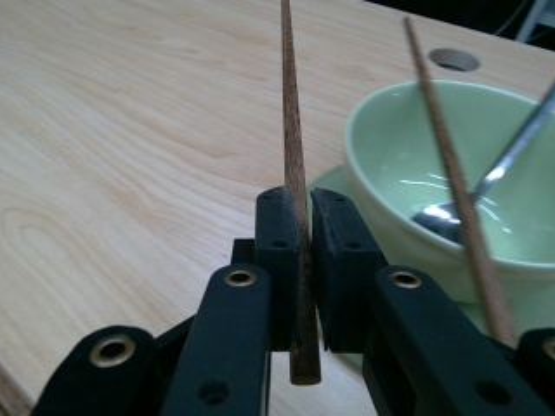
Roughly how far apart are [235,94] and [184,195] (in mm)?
123

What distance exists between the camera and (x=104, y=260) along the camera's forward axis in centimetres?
20.4

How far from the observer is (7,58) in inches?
13.99

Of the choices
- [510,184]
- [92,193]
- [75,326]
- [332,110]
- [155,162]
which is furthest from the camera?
[332,110]

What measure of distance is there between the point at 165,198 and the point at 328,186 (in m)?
0.104

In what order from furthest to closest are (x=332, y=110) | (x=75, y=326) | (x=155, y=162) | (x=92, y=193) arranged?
(x=332, y=110)
(x=155, y=162)
(x=92, y=193)
(x=75, y=326)

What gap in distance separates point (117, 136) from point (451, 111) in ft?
0.745

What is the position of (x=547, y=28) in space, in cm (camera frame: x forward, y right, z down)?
(163.2, 116.0, -77.3)

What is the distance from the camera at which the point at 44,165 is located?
0.255m

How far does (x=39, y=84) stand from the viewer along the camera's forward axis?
0.325m

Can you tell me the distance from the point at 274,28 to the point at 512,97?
0.945 feet

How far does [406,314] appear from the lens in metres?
0.063

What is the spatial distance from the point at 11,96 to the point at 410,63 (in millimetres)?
364

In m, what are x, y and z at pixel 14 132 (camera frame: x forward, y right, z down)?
(0.278, -0.198, -0.057)

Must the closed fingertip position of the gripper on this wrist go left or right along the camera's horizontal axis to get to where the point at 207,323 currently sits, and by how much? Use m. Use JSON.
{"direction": "left", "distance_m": 0.018}

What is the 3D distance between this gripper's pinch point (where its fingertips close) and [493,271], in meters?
0.067

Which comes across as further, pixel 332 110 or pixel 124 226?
pixel 332 110

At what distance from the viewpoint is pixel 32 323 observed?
0.178 meters

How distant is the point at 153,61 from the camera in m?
0.358

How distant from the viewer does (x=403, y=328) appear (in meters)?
0.060

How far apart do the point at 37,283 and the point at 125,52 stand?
0.860 feet

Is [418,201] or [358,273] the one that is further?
[418,201]

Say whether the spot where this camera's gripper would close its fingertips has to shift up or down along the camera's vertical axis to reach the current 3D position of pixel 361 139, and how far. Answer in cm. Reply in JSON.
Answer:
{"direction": "up", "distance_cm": 4.1}

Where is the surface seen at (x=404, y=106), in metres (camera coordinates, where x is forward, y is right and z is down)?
(0.207, 0.070, -0.056)

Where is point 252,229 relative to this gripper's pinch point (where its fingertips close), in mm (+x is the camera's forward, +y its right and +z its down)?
(110, -21, 6)

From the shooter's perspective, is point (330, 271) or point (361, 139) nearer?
point (330, 271)

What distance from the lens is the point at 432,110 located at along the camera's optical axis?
19.2cm
